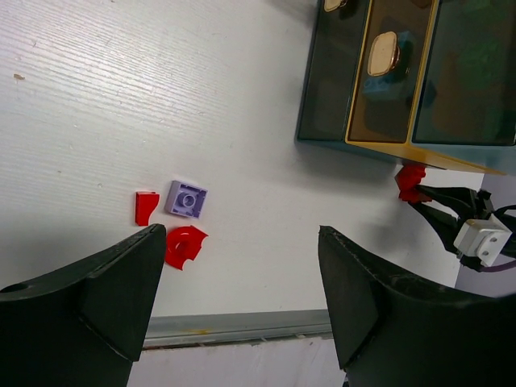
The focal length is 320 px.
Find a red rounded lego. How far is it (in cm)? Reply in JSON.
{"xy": [185, 246], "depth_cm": 33.7}
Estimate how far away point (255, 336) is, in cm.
42.8
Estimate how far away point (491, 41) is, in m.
0.227
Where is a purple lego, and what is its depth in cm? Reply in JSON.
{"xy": [186, 199], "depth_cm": 32.9}
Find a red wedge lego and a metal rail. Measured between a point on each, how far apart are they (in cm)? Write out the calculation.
Red wedge lego: at (146, 206), depth ≈ 30.6 cm
Metal rail: at (234, 326), depth ≈ 40.7 cm
Gap across the image ≈ 17.7 cm
Depth gap = 40.7 − 30.6 = 10.1 cm
Distance = √(gap across the image² + depth gap²) = √(17.7² + 10.1²) = 20.4 cm
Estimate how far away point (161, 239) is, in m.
0.145
